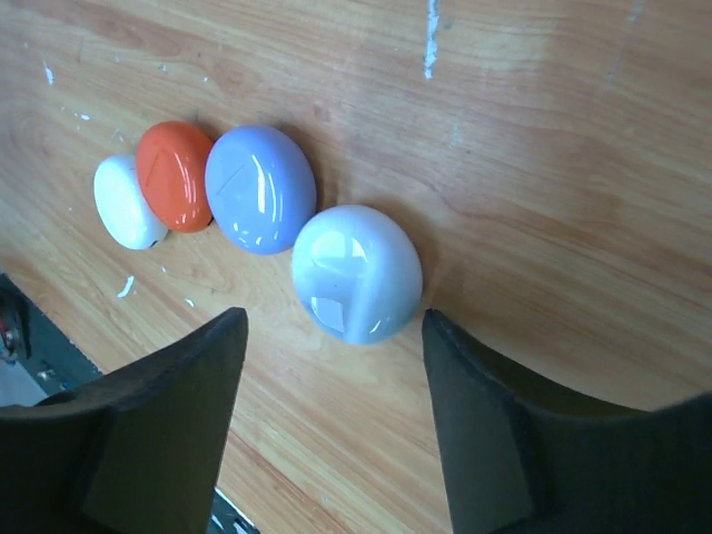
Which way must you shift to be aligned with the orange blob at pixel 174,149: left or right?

Pretty sure it's left.

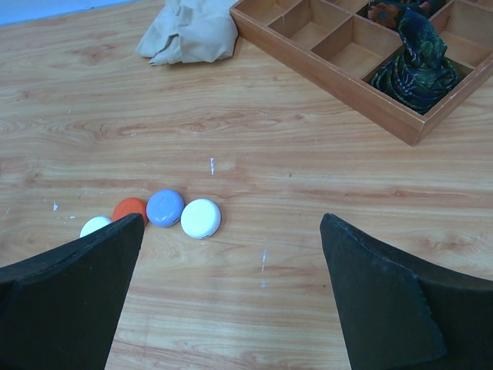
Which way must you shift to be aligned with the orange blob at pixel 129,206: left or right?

Pretty sure it's left.

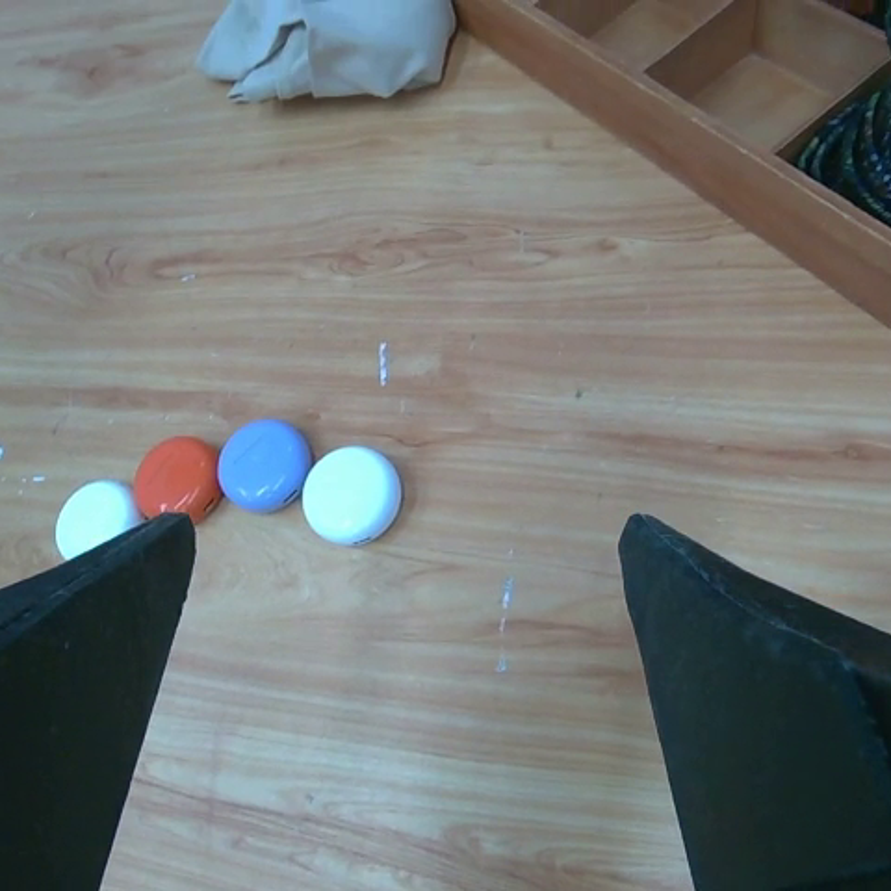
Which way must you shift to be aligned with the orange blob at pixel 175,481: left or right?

Pretty sure it's left.

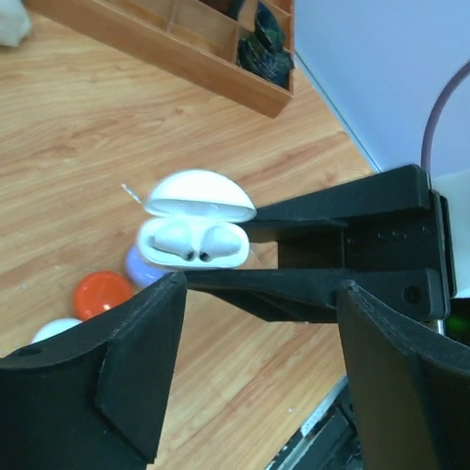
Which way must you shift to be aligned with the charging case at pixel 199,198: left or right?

Pretty sure it's left.

